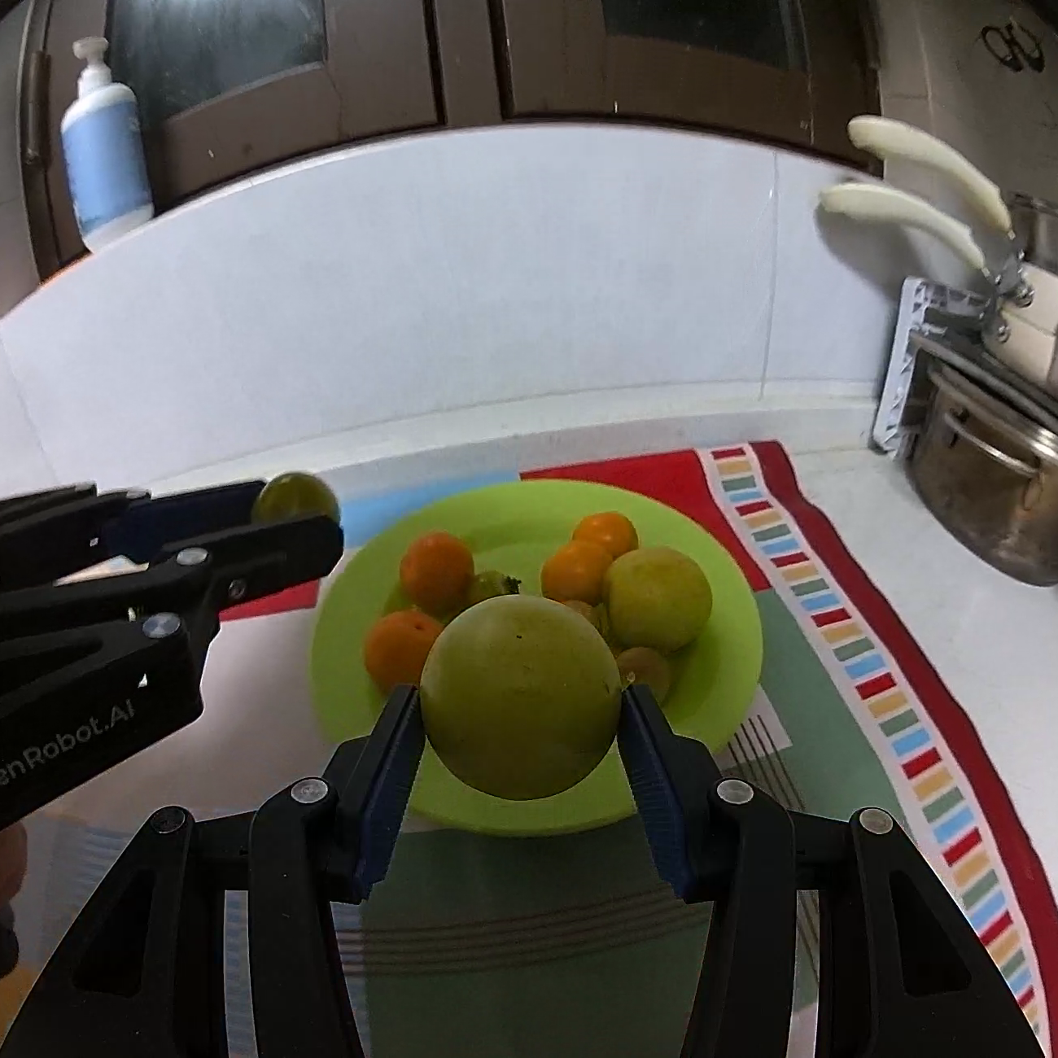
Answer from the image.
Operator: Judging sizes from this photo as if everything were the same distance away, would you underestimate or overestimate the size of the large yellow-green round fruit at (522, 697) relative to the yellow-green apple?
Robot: overestimate
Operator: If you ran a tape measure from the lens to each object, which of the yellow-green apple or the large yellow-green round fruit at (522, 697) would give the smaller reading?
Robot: the large yellow-green round fruit
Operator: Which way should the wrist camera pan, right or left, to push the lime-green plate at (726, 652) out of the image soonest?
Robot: left
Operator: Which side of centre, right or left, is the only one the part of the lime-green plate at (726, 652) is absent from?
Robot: left
